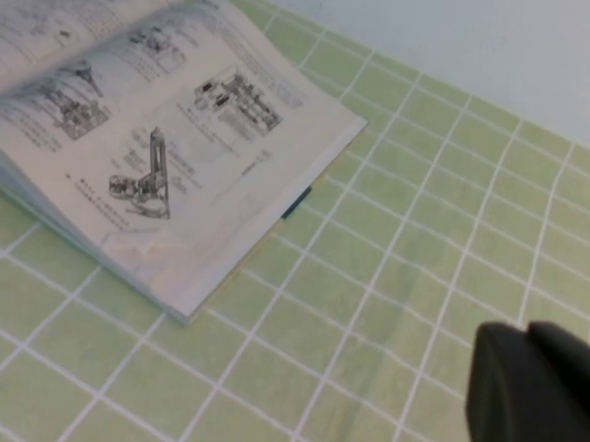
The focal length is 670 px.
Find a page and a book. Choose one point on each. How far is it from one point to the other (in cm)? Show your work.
Page: pixel (178, 138), depth: about 46.9 cm
Book: pixel (137, 114), depth: about 46.2 cm
Difference in the image plane: about 3.2 cm
Depth difference = 46.9 - 46.2 = 0.7 cm
Distance = sqrt(difference in the image plane^2 + depth difference^2) = sqrt(3.2^2 + 0.7^2) = 3.3 cm
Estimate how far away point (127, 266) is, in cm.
39.6
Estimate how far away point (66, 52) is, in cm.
49.4
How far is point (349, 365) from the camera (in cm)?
39.6
